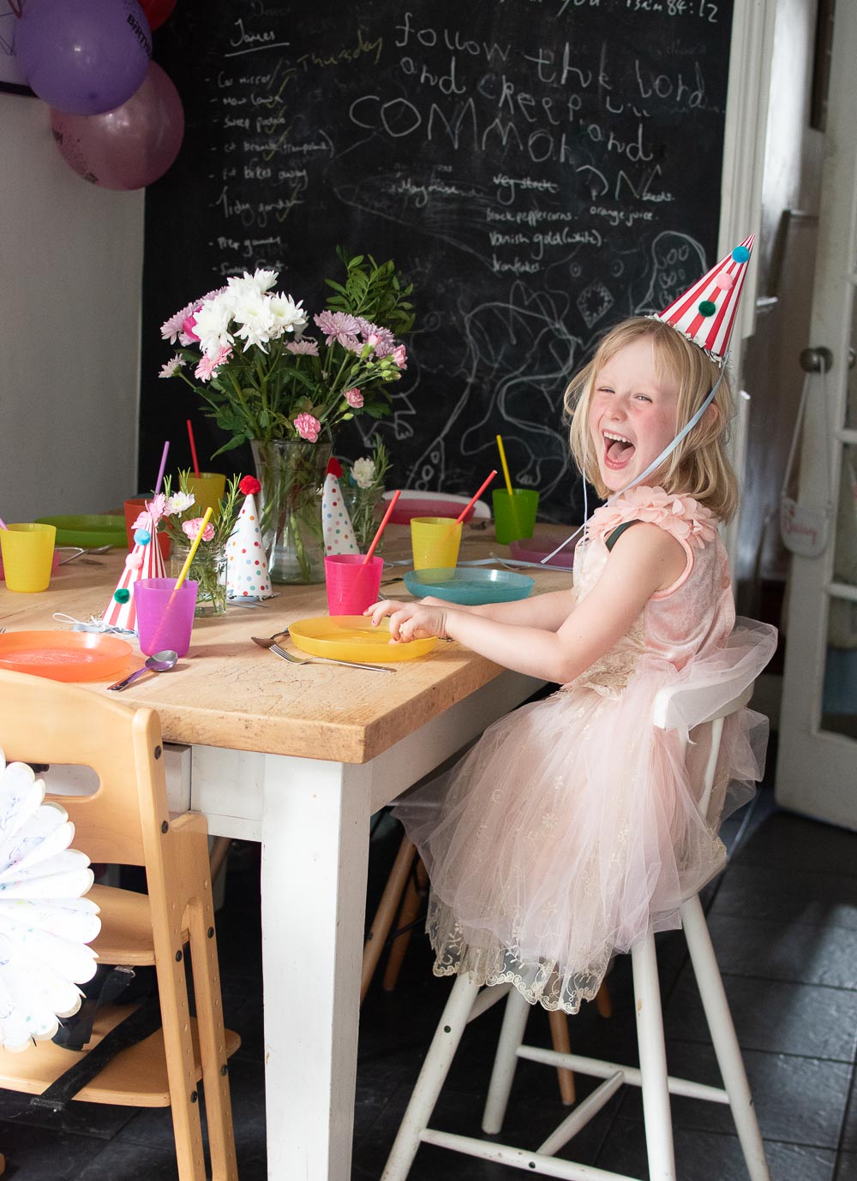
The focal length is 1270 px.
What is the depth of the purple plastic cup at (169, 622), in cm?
158.9
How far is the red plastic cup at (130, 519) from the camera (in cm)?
214.5
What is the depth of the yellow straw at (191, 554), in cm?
167.3
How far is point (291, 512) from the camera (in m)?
2.05
